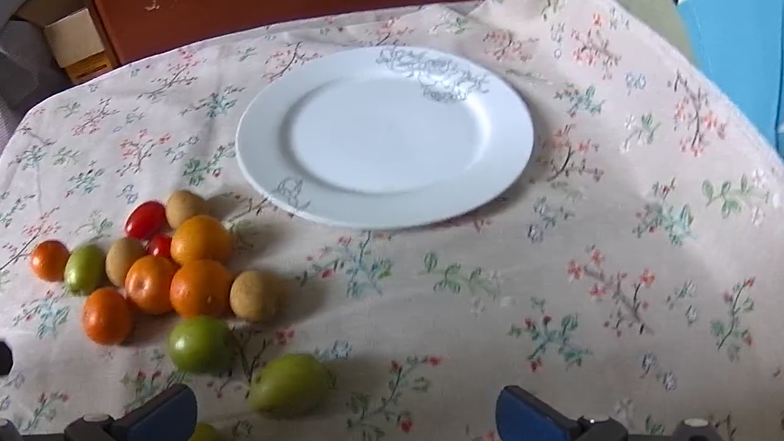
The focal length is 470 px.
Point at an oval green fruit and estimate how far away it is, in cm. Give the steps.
Location: (294, 383)
Opposite edges: (251, 385), (329, 385)
Size in the image = 329 - 251 = 78 px
Physical size ≈ 3.4 cm
Distance = focal length * physical size / size in the image = 470 * 3.4 / 78 = 20.5 cm
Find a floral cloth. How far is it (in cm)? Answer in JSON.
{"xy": [655, 275], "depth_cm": 22.4}
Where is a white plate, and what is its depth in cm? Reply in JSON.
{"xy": [381, 137], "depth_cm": 31.0}
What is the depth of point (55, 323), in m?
0.26
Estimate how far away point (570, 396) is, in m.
0.19
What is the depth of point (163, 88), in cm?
39.8
